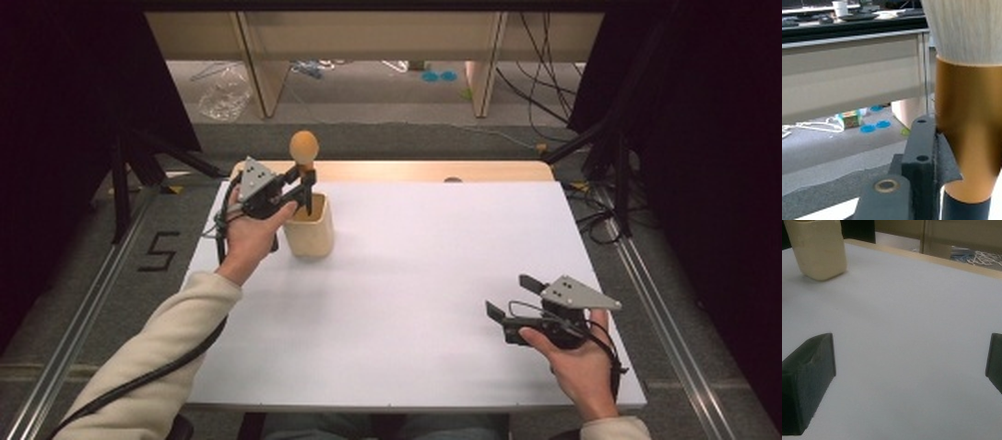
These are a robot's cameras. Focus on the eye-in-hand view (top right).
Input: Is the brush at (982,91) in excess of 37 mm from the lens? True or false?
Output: true
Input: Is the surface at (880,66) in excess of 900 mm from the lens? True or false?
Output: true
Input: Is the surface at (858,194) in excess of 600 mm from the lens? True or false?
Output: true
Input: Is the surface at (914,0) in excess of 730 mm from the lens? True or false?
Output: true
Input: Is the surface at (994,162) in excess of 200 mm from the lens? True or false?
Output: false
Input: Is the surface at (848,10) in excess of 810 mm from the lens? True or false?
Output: true
